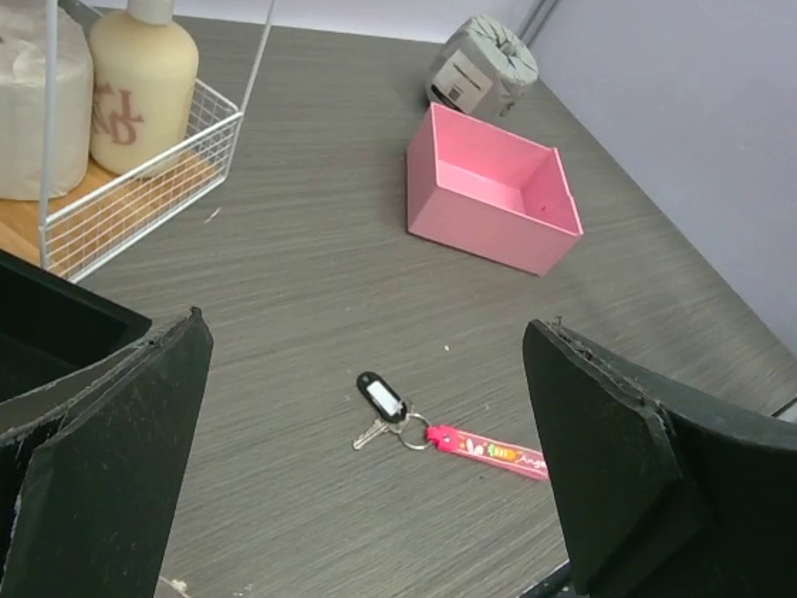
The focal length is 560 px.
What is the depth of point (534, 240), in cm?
57.6
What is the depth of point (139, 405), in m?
0.104
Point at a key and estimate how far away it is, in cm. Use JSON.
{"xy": [378, 426], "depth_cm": 42.2}
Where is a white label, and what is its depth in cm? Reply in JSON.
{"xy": [461, 83], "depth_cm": 69.9}
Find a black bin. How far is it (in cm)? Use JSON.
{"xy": [9, 327], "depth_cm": 34.9}
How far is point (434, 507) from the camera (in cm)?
39.8
